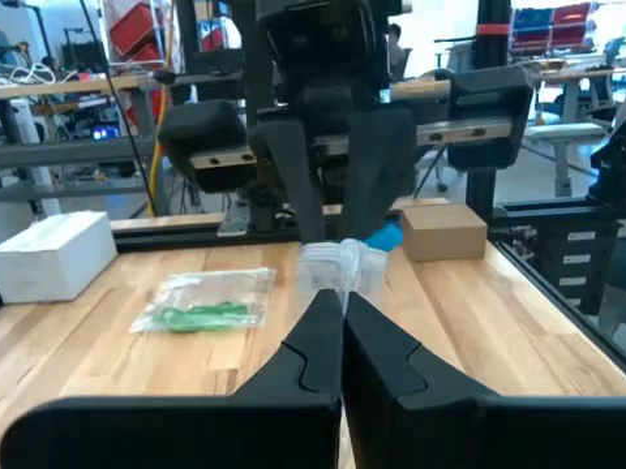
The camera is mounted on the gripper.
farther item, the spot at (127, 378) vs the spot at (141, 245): The spot at (141, 245)
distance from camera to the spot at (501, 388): 384 mm
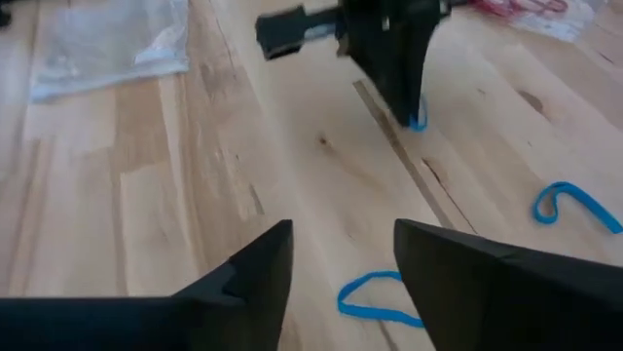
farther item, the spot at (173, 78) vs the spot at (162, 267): The spot at (173, 78)
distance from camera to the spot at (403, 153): 256 mm
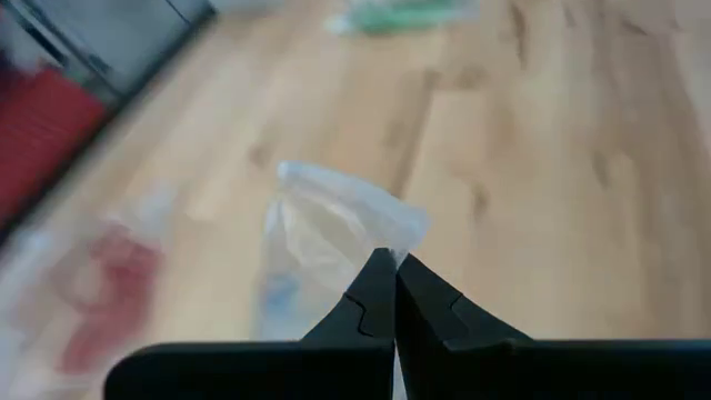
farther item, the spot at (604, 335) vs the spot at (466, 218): The spot at (466, 218)
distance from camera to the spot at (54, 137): 1068 mm
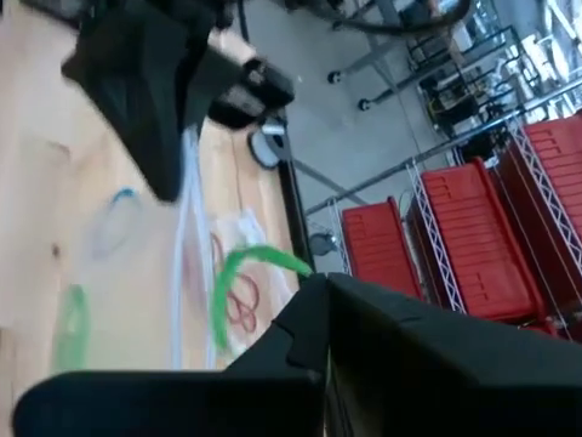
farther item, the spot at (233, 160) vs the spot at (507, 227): The spot at (507, 227)
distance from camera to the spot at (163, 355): 336 mm
